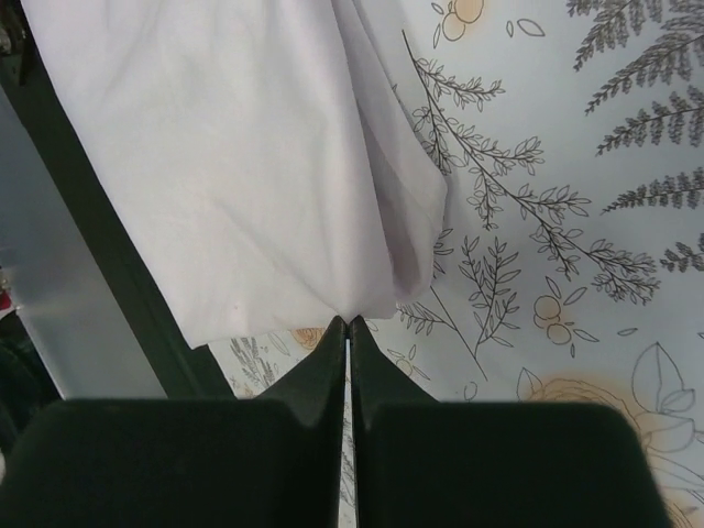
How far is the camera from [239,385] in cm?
31.4

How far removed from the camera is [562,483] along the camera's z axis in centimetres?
3.0

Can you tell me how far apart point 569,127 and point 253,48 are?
4.53 inches

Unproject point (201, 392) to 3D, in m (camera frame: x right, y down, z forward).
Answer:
(-0.125, 0.102, 0.357)

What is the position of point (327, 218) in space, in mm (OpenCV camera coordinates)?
(-9, -18, 151)

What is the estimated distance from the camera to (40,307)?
60.4 cm

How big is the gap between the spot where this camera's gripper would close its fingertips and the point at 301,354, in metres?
0.11

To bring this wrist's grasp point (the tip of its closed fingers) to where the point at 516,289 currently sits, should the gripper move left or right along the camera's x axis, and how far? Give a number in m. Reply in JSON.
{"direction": "right", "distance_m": 0.062}

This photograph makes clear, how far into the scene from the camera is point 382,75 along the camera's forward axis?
0.16 m

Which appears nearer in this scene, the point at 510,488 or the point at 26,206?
the point at 510,488

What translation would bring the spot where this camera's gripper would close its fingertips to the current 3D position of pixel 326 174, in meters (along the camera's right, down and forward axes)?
(-0.008, -0.052, 0.000)

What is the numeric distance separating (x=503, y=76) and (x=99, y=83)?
0.20 meters

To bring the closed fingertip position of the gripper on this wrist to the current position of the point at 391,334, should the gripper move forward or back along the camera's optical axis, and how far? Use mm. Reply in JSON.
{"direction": "forward", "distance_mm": 56}

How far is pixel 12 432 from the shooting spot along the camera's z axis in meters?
0.89

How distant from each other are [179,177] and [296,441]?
0.20 meters

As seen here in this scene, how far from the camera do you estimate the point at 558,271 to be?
0.15 metres

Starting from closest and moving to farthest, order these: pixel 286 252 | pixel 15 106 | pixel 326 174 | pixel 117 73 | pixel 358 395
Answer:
pixel 358 395 < pixel 326 174 < pixel 286 252 < pixel 117 73 < pixel 15 106

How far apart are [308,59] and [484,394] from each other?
0.485ft

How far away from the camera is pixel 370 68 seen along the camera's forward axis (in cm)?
15.9

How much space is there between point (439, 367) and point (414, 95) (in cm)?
11.5

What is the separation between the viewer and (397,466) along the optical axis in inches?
1.23

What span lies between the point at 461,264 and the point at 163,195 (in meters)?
0.15

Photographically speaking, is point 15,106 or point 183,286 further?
point 15,106

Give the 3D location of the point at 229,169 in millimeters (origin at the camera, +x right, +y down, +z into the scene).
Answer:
(-55, -44, 192)

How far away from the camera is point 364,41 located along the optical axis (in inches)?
6.22

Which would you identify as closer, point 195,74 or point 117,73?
point 195,74

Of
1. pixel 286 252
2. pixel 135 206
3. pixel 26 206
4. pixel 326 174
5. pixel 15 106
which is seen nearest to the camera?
pixel 326 174
